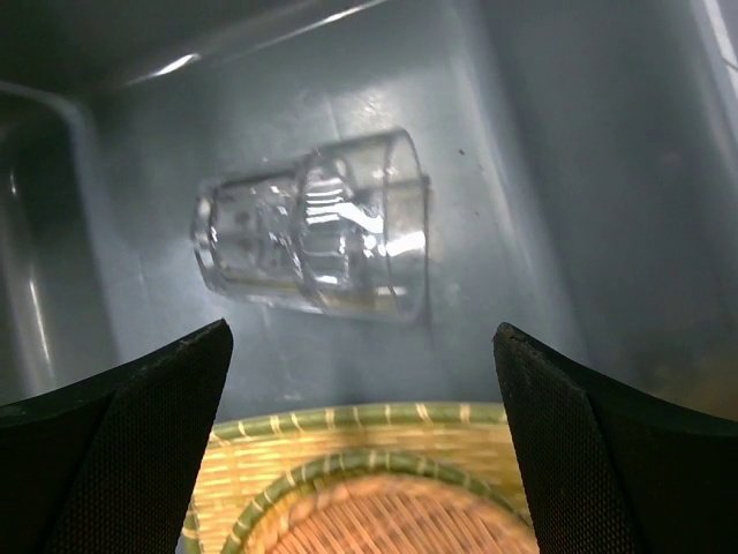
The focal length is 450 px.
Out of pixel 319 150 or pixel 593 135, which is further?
pixel 319 150

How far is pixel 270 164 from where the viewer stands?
25.6 cm

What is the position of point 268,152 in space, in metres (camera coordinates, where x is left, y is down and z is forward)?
(0.063, -0.068, 0.256)

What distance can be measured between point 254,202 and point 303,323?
7.4cm

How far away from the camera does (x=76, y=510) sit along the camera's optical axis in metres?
0.074

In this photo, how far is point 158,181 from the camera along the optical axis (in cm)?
26.9

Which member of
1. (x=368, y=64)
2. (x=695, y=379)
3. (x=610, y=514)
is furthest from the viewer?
(x=368, y=64)

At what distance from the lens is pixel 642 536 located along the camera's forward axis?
0.228ft

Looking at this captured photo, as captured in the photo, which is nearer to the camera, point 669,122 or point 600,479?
point 600,479

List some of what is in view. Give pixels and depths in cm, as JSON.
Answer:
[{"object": "bin", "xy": [531, 162], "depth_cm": 22.8}]

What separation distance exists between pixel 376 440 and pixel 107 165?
0.229 meters

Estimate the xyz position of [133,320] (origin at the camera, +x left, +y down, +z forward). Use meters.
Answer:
(0.148, 0.028, 0.270)

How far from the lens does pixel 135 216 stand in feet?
0.890

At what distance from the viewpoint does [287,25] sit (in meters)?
0.251

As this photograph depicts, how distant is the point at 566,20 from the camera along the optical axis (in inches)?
8.88

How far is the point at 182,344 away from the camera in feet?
0.393

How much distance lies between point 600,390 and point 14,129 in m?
0.360

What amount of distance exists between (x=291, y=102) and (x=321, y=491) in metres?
0.206
